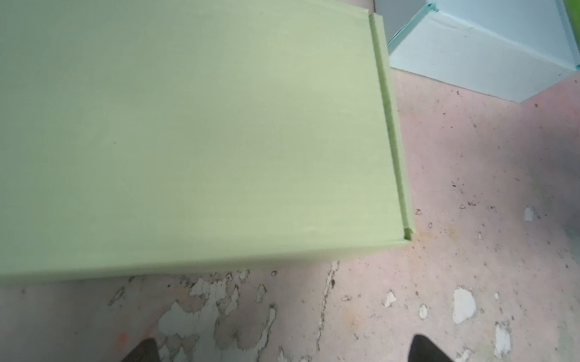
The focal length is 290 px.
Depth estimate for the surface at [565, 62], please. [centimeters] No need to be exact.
21
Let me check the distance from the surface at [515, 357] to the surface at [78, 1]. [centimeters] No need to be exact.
28
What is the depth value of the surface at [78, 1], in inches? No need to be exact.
4
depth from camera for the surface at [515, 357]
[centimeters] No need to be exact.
18
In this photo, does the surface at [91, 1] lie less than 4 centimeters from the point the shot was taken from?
No
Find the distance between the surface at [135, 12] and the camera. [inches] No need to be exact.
4
